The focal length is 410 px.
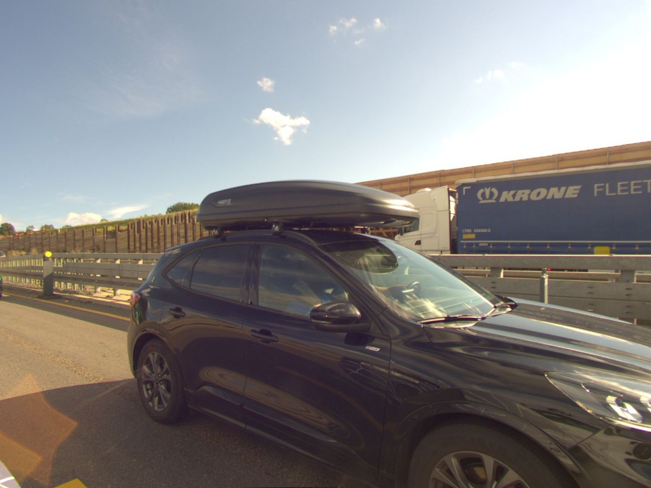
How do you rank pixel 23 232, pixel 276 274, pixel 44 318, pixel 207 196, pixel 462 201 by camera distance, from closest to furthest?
pixel 276 274, pixel 207 196, pixel 44 318, pixel 462 201, pixel 23 232

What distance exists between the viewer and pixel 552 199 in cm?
1426

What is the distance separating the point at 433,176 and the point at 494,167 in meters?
3.07

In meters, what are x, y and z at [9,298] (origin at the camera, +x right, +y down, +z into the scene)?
(-10.35, 1.73, 12.54)

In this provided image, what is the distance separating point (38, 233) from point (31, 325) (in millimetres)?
66930

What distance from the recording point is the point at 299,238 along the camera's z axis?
3.04 metres

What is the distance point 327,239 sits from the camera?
3.13 metres

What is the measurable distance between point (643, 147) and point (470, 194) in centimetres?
783

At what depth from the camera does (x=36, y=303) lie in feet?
36.3

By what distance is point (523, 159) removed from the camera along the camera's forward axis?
20164 millimetres

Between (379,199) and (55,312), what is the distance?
18556 mm

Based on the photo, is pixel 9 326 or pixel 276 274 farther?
pixel 9 326

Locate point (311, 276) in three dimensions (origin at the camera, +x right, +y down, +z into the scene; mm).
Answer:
(-132, 283, 3606)

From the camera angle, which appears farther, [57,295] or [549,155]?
[549,155]

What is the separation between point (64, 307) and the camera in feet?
33.5

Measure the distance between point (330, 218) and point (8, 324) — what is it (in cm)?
832

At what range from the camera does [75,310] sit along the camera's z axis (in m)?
9.82

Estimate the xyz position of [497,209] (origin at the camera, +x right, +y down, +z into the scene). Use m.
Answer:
(6.21, -1.23, 15.27)

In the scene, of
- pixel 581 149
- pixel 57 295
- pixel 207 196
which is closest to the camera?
pixel 207 196

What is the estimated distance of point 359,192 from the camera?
25.5 m

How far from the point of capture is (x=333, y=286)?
3.87 meters

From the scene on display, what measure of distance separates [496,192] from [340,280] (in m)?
13.0

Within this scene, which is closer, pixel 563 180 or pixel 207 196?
pixel 207 196
